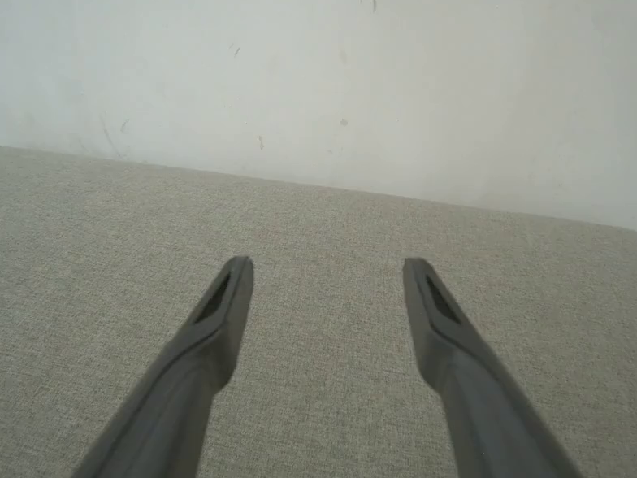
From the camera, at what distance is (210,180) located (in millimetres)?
472

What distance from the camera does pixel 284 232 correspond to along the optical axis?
0.384m

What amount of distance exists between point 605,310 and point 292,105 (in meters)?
0.428

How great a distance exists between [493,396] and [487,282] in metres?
0.299

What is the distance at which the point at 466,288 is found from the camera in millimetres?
336

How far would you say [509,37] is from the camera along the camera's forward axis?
443 millimetres

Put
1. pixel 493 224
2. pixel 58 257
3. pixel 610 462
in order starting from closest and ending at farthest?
pixel 610 462 < pixel 58 257 < pixel 493 224

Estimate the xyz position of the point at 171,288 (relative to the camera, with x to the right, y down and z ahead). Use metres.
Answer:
(-0.111, 0.038, 0.309)

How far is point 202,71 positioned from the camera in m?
0.548

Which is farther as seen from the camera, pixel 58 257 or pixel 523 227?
pixel 523 227

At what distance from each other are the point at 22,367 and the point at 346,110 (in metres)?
0.440

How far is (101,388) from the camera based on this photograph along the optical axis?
0.245 metres

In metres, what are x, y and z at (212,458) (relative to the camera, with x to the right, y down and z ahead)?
(-0.057, 0.117, 0.221)

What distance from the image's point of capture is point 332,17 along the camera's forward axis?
470 millimetres

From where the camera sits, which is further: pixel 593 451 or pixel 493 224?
pixel 493 224

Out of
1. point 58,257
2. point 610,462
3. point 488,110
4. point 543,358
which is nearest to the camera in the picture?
point 610,462

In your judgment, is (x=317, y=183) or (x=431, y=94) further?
(x=317, y=183)

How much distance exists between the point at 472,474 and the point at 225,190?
416 millimetres

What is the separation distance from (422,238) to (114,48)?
19.66 inches

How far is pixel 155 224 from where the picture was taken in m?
0.377

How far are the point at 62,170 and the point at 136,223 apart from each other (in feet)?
0.606

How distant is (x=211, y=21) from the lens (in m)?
0.504

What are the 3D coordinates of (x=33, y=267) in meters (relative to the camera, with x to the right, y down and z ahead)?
(-0.226, 0.022, 0.321)
